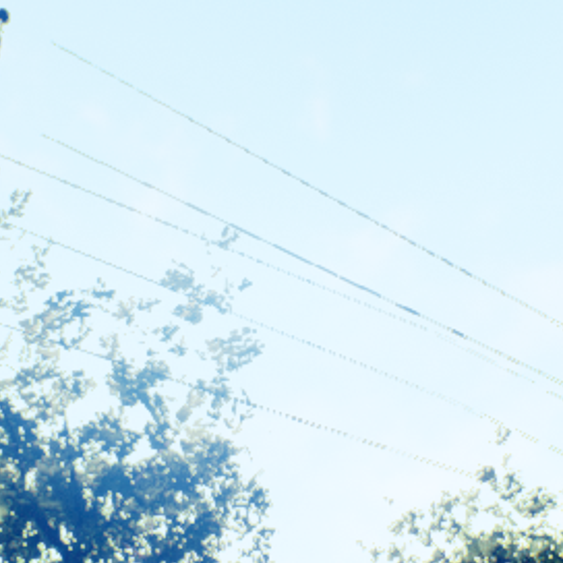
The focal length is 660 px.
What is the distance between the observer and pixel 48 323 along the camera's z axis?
21691 millimetres

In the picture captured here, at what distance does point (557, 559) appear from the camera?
41904 mm

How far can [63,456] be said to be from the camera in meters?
19.4

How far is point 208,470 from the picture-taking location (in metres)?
18.6

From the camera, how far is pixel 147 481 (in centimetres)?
2056
